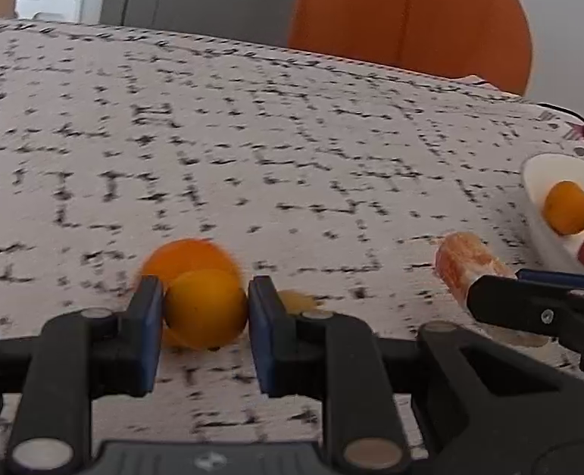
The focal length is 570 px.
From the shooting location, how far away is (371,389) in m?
0.081

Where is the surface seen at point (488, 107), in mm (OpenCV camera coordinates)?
(203, -125, 542)

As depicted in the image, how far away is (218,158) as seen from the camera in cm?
31.7

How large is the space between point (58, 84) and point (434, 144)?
28.1cm

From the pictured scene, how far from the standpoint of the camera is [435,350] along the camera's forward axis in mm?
95

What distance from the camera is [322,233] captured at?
0.294 metres

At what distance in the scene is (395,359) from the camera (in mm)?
101

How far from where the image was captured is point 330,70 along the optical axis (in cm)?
49.4

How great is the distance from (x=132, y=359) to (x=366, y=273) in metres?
0.197

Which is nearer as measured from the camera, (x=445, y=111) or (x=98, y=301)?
(x=98, y=301)

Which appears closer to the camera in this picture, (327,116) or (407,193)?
(407,193)

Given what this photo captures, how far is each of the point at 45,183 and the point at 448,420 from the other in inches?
9.09

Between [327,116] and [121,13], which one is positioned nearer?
[327,116]

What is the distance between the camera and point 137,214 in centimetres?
25.7

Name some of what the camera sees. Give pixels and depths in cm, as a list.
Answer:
- tangerine (205,307): 13.8 cm

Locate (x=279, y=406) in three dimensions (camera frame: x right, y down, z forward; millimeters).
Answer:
(-3, 64, 207)

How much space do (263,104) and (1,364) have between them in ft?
1.070

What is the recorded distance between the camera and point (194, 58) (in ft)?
1.389
